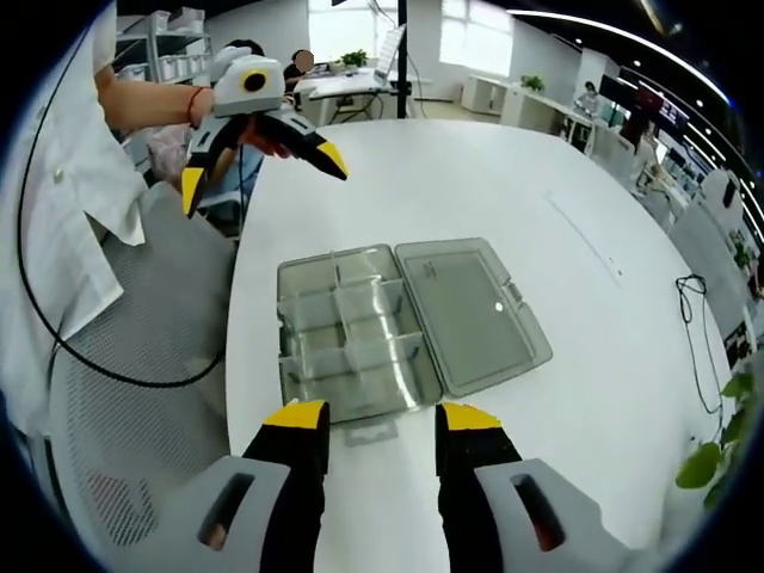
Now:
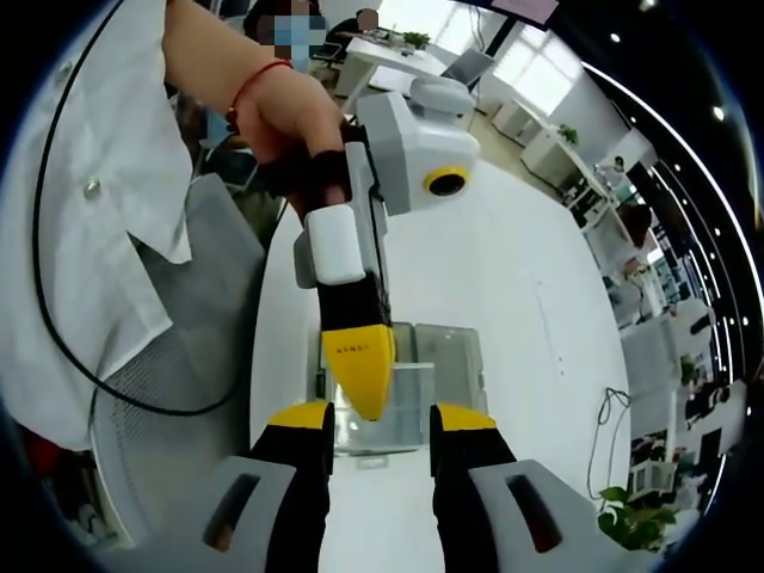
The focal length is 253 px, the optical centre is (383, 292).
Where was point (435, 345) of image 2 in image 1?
[433, 267]
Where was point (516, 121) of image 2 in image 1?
[482, 94]
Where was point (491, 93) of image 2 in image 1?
[448, 80]
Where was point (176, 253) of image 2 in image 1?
[132, 237]
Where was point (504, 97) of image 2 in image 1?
[461, 78]
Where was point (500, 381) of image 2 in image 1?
[546, 295]
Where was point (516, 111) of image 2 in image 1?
[477, 85]
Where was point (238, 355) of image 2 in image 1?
[211, 340]
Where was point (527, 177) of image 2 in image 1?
hidden
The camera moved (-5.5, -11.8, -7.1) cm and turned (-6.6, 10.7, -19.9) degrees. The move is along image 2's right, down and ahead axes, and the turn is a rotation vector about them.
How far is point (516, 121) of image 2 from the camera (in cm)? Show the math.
Match in image 1: (482, 94)
Lens distortion: too large to triangulate
Depth: about 325.0 cm
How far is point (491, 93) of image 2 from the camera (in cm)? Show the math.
Match in image 1: (448, 80)
Lens distortion: too large to triangulate
Depth: about 326.4 cm
